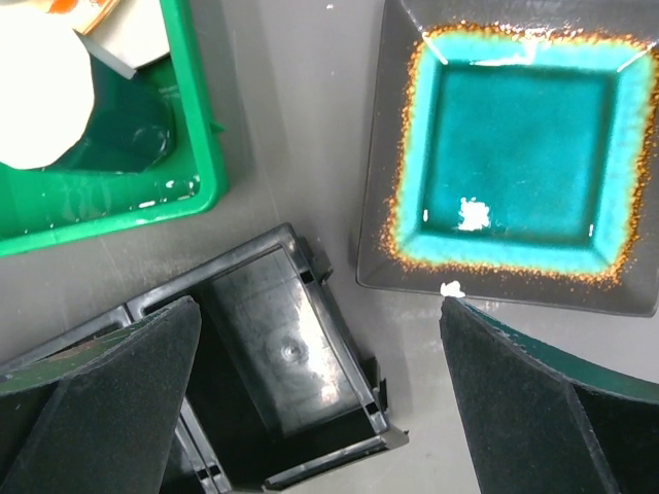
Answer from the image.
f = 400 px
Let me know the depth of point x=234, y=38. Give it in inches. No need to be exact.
12 inches
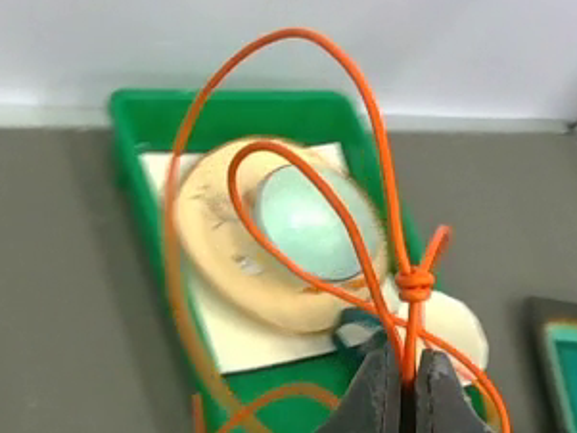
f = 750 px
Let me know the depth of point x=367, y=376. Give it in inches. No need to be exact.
5 inches
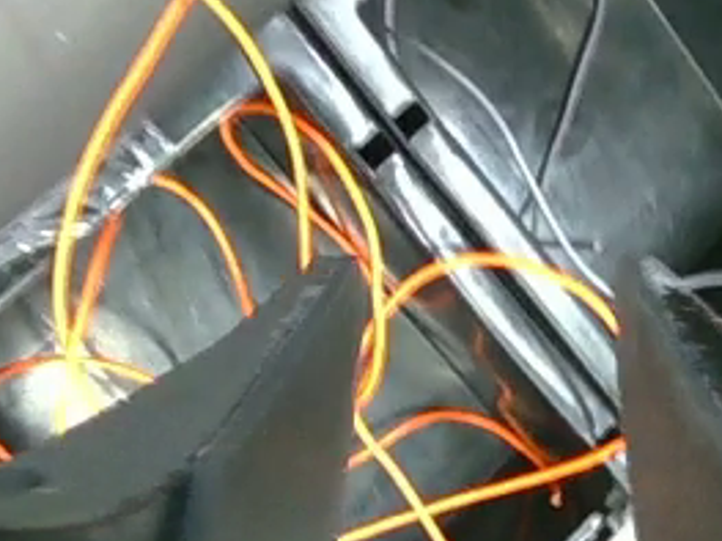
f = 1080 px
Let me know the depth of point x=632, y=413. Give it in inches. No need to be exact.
5 inches
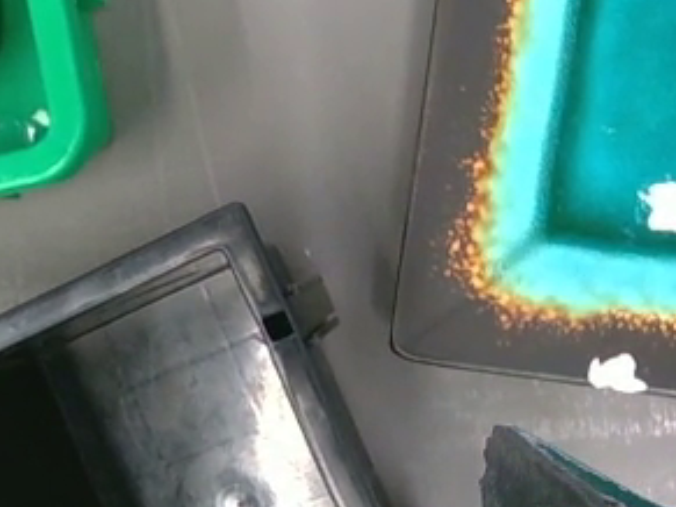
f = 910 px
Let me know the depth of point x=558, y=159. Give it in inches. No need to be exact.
12 inches
